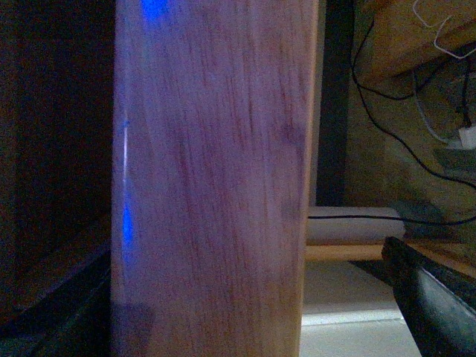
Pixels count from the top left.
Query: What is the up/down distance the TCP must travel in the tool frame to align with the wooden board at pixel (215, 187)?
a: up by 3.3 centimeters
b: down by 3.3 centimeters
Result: a: up by 3.3 centimeters
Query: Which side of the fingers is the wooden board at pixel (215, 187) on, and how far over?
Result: Left by 1.4 centimeters
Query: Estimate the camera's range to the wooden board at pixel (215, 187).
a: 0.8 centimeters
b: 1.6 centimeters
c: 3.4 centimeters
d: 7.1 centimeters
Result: d: 7.1 centimeters
